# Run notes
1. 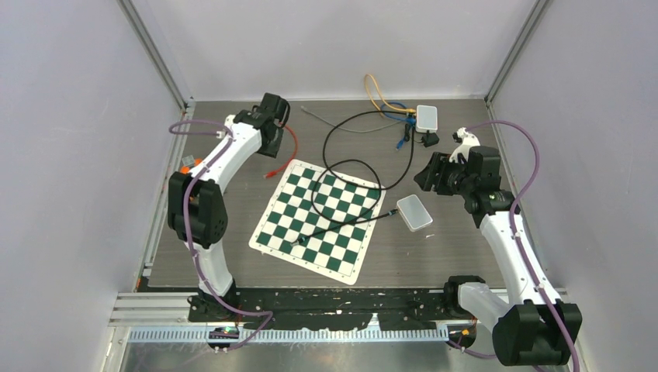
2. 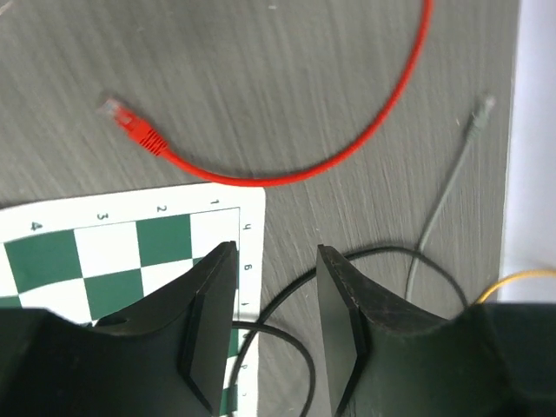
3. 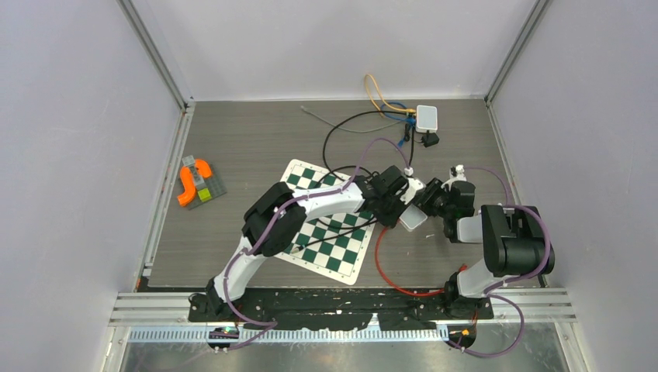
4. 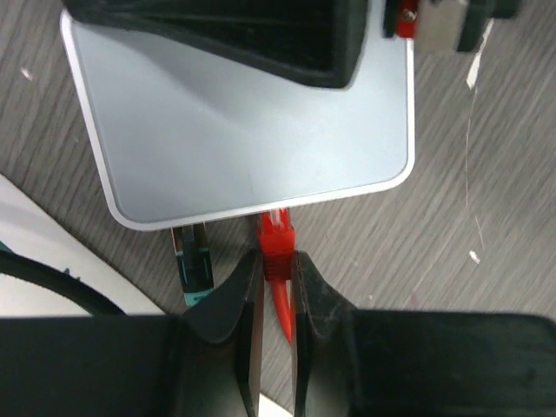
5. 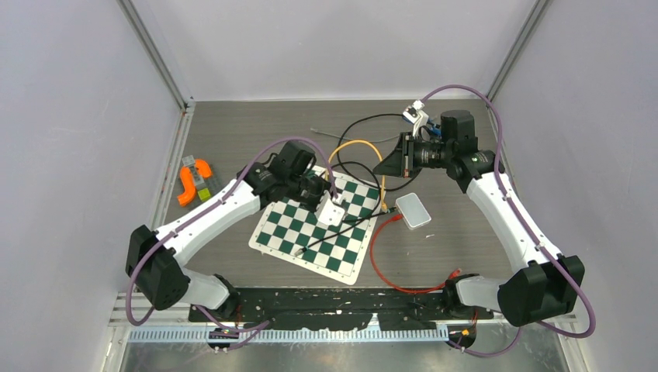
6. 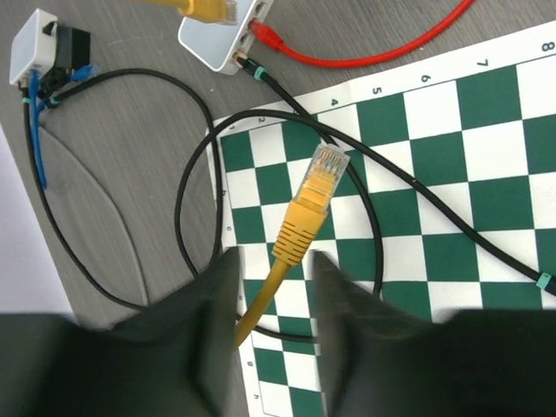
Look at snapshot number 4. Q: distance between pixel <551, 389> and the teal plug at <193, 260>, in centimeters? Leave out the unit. 12.3
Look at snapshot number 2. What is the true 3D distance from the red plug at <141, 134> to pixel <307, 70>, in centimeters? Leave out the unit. 12.2
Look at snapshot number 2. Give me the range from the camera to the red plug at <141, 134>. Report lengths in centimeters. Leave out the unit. 22.5
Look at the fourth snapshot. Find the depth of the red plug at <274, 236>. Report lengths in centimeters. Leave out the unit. 13.8
